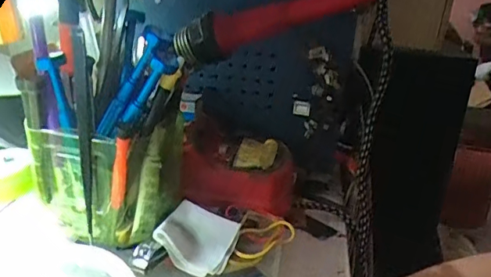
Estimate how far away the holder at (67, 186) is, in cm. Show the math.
Opposite edges: (33, 179), (179, 179)
True span ≈ 9.6 cm
Span in pixels = 179 - 33 = 146 px
Focal length ≈ 490 px
Distance from the camera = focal length * true span / span in pixels = 490 * 9.6 / 146 = 32.2 cm
